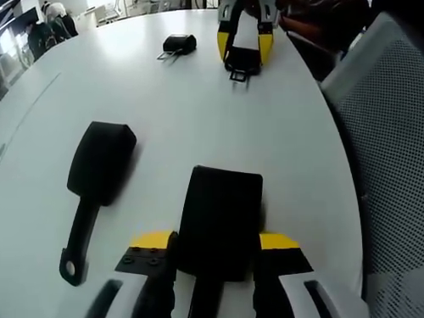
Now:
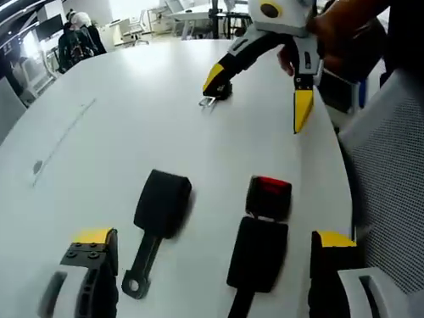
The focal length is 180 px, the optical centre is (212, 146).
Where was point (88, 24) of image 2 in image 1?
[63, 13]
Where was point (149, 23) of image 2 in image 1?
[125, 8]
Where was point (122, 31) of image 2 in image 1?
[97, 18]
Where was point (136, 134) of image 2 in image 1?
[89, 96]
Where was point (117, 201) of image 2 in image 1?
[61, 167]
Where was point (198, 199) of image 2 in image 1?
[145, 155]
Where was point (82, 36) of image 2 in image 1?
[56, 26]
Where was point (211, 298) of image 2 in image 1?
hidden
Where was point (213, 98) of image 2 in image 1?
[173, 52]
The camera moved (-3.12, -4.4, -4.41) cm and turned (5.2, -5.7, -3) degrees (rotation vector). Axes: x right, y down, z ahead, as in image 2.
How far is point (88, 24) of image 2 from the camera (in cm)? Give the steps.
Match in image 1: (63, 13)
Lens distortion: too large to triangulate
Depth by eye ~ 191.4 cm
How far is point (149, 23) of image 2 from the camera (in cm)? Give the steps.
Match in image 1: (125, 8)
Lens distortion: too large to triangulate
Depth by eye ~ 321.8 cm
